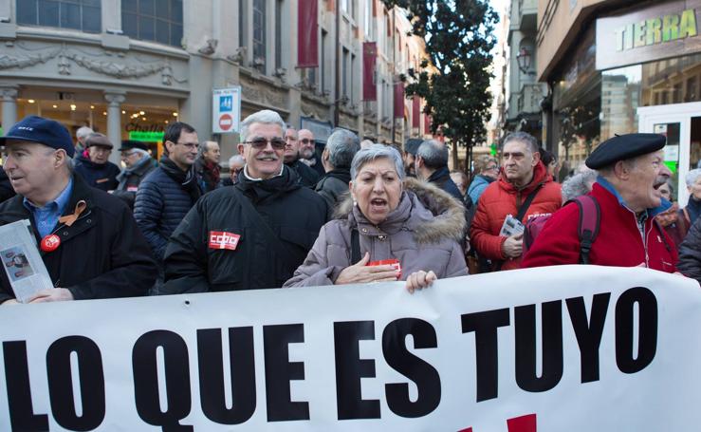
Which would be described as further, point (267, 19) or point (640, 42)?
point (267, 19)

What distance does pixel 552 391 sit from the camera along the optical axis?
97.3 inches

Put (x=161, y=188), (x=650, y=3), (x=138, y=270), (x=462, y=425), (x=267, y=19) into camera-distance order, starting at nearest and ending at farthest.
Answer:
(x=462, y=425) → (x=138, y=270) → (x=161, y=188) → (x=650, y=3) → (x=267, y=19)

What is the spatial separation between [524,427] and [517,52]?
22.2 metres

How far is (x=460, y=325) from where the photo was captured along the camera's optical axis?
249 cm

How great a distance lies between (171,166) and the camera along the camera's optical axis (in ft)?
15.5

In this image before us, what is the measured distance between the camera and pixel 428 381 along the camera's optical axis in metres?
2.45

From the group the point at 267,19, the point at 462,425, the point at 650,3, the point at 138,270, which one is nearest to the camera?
the point at 462,425

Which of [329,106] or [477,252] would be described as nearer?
[477,252]

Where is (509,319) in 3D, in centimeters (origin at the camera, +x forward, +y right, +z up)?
(252, 68, -44)

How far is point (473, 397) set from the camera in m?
2.44

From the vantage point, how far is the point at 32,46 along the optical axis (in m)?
14.6

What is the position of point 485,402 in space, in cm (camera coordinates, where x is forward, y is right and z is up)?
(245, 56, -77)

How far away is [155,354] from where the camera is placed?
8.22 feet

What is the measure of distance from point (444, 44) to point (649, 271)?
18.5 meters

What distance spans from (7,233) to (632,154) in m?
2.76

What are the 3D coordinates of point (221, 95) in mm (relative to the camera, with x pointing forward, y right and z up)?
(16828, -3693, 3449)

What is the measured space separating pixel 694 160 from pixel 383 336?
8240 mm

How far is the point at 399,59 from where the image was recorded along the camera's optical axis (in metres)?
52.0

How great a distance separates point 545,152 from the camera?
6223 mm

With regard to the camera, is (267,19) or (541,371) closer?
(541,371)

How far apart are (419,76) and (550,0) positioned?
6997 millimetres

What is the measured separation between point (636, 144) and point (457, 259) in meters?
0.94
